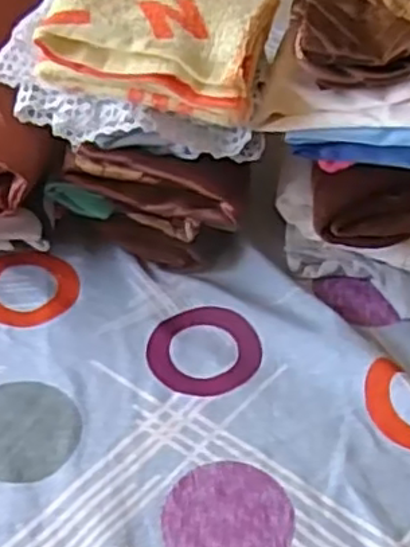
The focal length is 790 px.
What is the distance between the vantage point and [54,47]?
1.866ft

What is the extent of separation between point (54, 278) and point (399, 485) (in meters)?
0.350

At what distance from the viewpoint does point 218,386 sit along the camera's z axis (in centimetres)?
64.7

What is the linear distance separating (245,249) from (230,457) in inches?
8.19

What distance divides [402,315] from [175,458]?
0.234 meters

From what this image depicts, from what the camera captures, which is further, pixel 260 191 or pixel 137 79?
pixel 260 191

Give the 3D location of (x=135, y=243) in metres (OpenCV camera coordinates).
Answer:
(-0.063, -0.026, 0.716)

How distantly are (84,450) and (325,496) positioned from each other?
0.189m

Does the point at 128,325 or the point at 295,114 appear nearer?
the point at 295,114

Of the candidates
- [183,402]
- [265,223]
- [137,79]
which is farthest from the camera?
[265,223]

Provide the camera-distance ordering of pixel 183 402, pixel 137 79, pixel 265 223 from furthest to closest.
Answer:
1. pixel 265 223
2. pixel 183 402
3. pixel 137 79

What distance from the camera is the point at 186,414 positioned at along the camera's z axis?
624 mm

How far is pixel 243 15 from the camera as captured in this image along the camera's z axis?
607 millimetres

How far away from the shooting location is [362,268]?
698 mm

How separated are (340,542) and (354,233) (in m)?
0.238

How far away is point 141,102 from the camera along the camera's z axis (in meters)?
0.584

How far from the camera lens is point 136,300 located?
70.0cm

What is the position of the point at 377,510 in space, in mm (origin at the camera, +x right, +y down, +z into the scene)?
(127, 174, 567)

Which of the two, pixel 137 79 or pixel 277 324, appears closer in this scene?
pixel 137 79

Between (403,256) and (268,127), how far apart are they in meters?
0.167

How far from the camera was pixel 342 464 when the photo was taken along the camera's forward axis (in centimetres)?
58.9

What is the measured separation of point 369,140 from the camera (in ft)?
1.927

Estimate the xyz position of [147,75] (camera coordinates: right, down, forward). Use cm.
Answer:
(-4.1, -13.8, 56.9)
